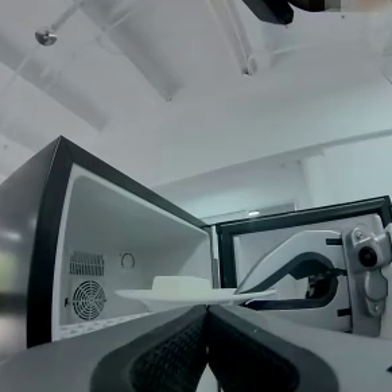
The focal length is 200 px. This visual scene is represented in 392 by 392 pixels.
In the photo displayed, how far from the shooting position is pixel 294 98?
207.5cm

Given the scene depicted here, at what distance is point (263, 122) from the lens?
215.3 centimetres

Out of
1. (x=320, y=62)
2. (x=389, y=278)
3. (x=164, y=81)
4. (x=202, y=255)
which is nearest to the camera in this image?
(x=389, y=278)

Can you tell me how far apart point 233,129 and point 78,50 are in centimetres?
214.5

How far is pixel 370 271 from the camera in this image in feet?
0.390

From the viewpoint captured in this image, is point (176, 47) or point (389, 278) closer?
point (389, 278)

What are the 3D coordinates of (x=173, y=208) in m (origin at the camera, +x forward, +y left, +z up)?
(0.366, 0.042, -0.022)

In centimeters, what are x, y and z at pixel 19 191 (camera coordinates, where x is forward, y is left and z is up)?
(19.6, 20.4, 0.7)

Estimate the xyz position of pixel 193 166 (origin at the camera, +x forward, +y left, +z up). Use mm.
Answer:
(2389, 33, 351)

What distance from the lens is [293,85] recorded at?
2130 mm

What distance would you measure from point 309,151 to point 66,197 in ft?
7.220

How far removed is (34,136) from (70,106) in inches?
43.34

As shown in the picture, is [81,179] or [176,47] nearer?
[81,179]

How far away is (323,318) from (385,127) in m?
2.471

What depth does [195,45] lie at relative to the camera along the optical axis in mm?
2187

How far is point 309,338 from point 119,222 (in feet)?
1.045

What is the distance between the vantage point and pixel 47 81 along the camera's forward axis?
2.328 m

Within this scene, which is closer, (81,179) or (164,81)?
(81,179)

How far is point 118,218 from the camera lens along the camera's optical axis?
31.5cm

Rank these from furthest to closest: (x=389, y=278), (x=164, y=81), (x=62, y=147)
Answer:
(x=164, y=81)
(x=62, y=147)
(x=389, y=278)

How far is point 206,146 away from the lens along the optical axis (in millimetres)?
2382

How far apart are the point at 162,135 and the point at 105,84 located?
110.1 centimetres

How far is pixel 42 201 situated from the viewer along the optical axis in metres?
0.158
